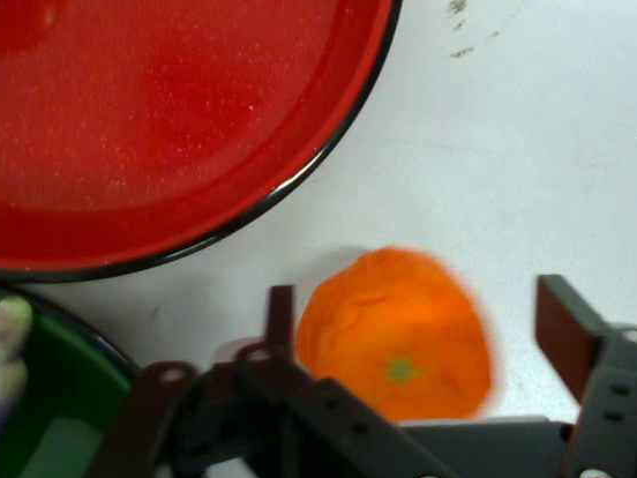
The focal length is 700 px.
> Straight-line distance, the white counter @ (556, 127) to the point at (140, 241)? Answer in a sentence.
From the white counter @ (556, 127) to the point at (140, 241) it is 17.0 centimetres.
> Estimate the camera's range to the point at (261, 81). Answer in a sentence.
The picture puts the point at (261, 81) at a depth of 27.6 centimetres.
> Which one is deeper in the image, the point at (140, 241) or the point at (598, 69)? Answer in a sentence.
Between the point at (140, 241) and the point at (598, 69), the one that lies farther from the camera is the point at (598, 69).
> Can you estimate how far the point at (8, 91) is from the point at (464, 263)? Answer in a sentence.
From the point at (464, 263) to the point at (8, 91) it is 19.2 centimetres.
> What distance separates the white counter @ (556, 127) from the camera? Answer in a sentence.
The white counter @ (556, 127) has a depth from the camera of 28.5 centimetres.
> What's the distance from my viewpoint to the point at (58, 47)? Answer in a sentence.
The point at (58, 47) has a depth from the camera of 27.9 centimetres.
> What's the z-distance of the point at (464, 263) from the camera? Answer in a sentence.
Measured from the camera, the point at (464, 263) is 27.6 centimetres away.
